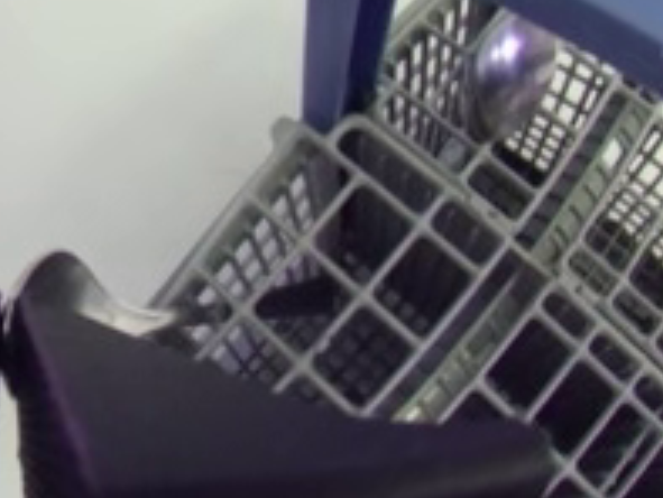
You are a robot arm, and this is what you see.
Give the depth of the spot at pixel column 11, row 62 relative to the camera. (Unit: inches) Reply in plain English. The range from the camera to the spot at pixel column 11, row 62 is 13.0 inches.
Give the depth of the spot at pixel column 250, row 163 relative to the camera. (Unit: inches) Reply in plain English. The range from the camera to the spot at pixel column 250, row 163 is 12.2 inches.
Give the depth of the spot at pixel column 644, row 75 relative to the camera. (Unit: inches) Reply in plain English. The range from the camera to the spot at pixel column 644, row 75 is 3.3 inches.
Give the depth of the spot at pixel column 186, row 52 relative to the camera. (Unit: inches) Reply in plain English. The range from the camera to the spot at pixel column 186, row 52 is 12.9 inches.
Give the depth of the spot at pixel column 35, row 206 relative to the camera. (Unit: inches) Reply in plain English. The range from the camera to the spot at pixel column 35, row 206 is 12.1 inches.
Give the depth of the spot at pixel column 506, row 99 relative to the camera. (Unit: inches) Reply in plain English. The range from the camera to the spot at pixel column 506, row 99 is 7.0 inches.
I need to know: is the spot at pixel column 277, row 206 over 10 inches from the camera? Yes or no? no
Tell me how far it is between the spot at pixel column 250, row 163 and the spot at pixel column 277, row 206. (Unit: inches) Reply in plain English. Measured in 3D, the distance from the spot at pixel column 250, row 163 to the spot at pixel column 277, row 206 is 5.0 inches.
